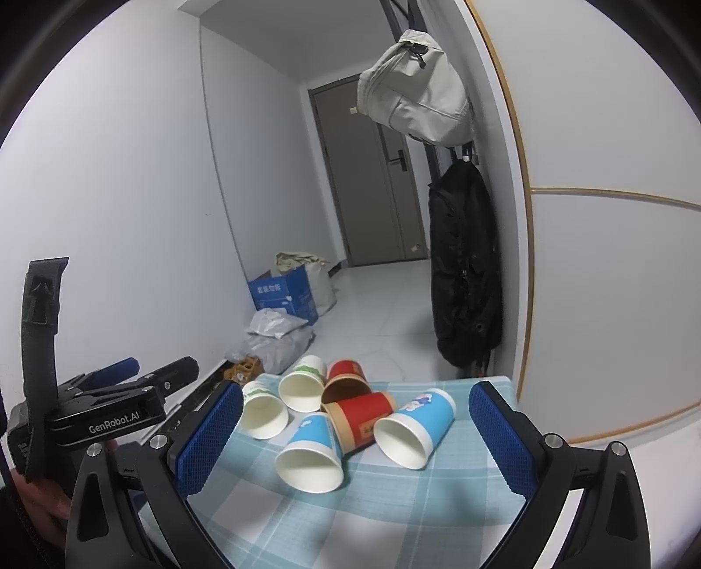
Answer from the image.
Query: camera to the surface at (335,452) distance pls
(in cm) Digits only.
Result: 24.3
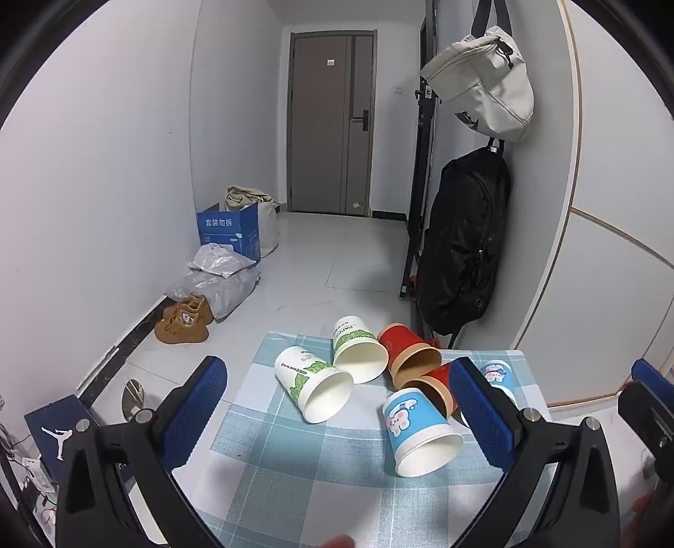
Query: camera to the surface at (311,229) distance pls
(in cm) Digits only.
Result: 211.4
